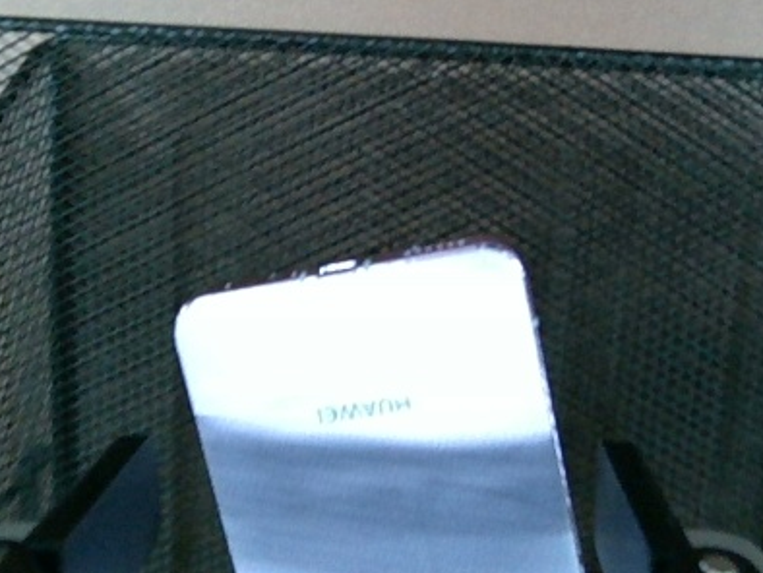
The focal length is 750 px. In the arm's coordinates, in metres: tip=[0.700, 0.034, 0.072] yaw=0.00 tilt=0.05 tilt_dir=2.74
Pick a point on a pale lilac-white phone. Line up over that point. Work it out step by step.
Pale lilac-white phone: pixel (359, 380)
Going straight down, the gripper lands at: (383, 459)
Gap right in the image ≈ -0.003 m
Gap up in the image ≈ 0.022 m
Image right, in the arm's axes = (cos(yaw), sin(yaw)) = (cos(0.00), sin(0.00)) = (1.000, 0.000)
Image up, in the arm's axes = (-sin(yaw), cos(yaw)) = (0.000, 1.000)
Move = gap right * image right + gap up * image up = -0.003 * (1.000, 0.000) + 0.022 * (0.000, 1.000) = (-0.003, 0.022) m
Goal = tip + move = (0.700, 0.034) + (-0.003, 0.022) = (0.697, 0.056) m
Distance to move = sqrt((-0.003)^2 + 0.022^2) = 0.022 m
Lined up before the move (within 0.02 m)? 0.022 >= 0.02, so no
